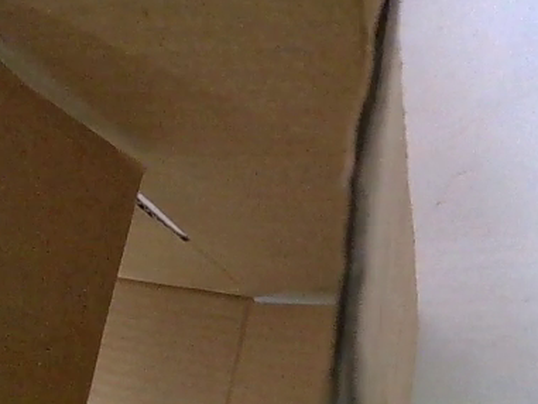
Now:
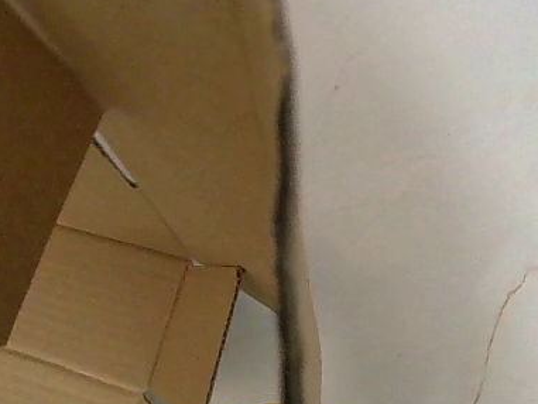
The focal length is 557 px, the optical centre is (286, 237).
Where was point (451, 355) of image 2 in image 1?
out of view
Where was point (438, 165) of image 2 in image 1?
out of view
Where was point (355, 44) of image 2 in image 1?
[468, 158]
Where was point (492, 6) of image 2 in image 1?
out of view
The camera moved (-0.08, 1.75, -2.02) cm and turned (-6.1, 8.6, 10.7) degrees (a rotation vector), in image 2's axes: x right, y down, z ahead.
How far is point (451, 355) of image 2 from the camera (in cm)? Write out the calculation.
In image 1: out of view, so can't triangulate
Estimated depth ≈ 18.7 cm
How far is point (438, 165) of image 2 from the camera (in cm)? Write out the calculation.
In image 1: out of view, so can't triangulate
Estimated depth ≈ 19.5 cm
